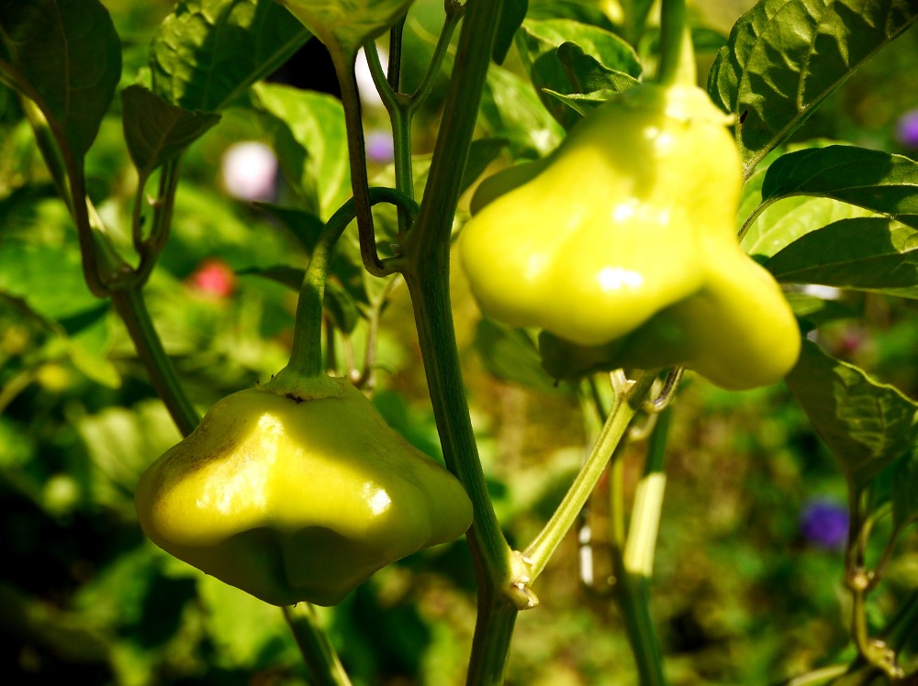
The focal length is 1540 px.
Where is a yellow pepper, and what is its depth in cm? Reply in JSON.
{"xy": [632, 247], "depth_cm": 24.2}
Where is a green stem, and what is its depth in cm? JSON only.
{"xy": [359, 163], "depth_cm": 27.9}
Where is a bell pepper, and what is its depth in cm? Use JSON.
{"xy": [297, 496], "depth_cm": 26.8}
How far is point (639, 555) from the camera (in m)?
0.415
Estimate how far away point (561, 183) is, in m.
0.249
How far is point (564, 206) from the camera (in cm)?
24.7
